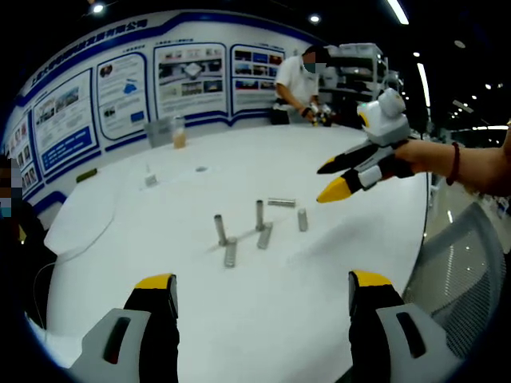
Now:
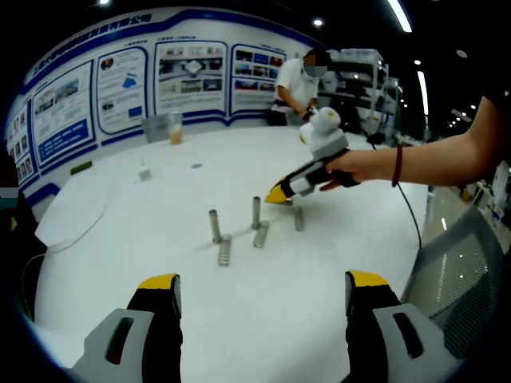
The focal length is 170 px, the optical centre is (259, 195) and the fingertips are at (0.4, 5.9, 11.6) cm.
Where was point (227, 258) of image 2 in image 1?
[233, 260]
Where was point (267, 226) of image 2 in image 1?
[270, 227]
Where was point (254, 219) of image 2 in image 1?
[258, 221]
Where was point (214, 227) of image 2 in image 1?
[220, 231]
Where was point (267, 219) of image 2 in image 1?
[271, 221]
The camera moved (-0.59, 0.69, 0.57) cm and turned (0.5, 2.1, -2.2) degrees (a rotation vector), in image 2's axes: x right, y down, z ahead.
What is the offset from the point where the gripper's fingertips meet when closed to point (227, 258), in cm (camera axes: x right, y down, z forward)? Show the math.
In image 1: (233, 260)
Lens distortion: small
Without the rotation = (233, 260) rotated by (-0.5, -2.1, 2.2) degrees = (224, 261)
Shift in x = 224 - 227 = -3 px, too small to triangulate
Depth by eye ≈ 22.8 cm
Right of the camera ≈ -4.5 cm
Down from the camera ≈ 9.0 cm
Offset = (right, down, depth) - fingertips = (-4.5, 9.0, 22.8) - (0.4, 5.9, 11.6) = (-4.9, 3.1, 11.2) cm
Between the fingers? no
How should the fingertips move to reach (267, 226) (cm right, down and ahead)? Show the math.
In image 1: (270, 227)
Lens distortion: small
Without the rotation = (270, 227) rotated by (-0.5, -2.1, 2.2) degrees = (263, 229)
Shift in x = 263 - 267 = -4 px, too small to triangulate
Depth by eye ≈ 28.4 cm
Right of the camera = (x - centre x) · depth / focal length = (267 - 259) · 28.4 / 170 = 1.3 cm
Down from the camera = (y - centre y) · depth / focal length = (226 - 195) · 28.4 / 170 = 5.2 cm
Offset = (right, down, depth) - fingertips = (1.3, 5.2, 28.4) - (0.4, 5.9, 11.6) = (0.9, -0.7, 16.8) cm
Between the fingers? no
